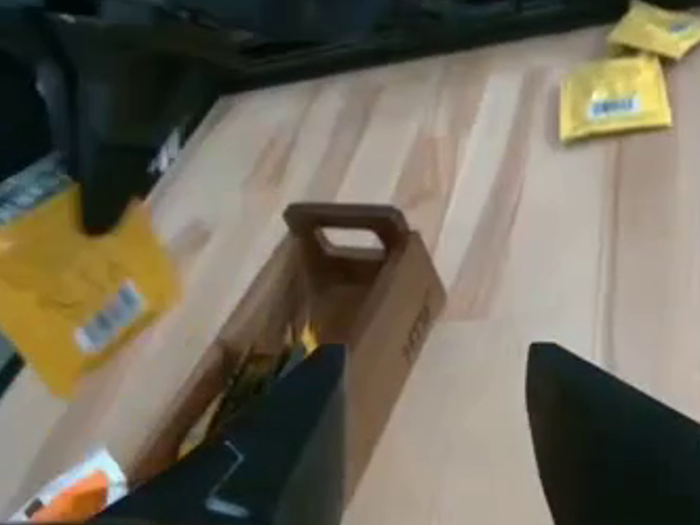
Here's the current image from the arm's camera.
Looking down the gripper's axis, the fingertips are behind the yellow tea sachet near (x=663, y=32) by 37.1 centimetres.
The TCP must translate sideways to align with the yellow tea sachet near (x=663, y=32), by 17.0 centimetres right.
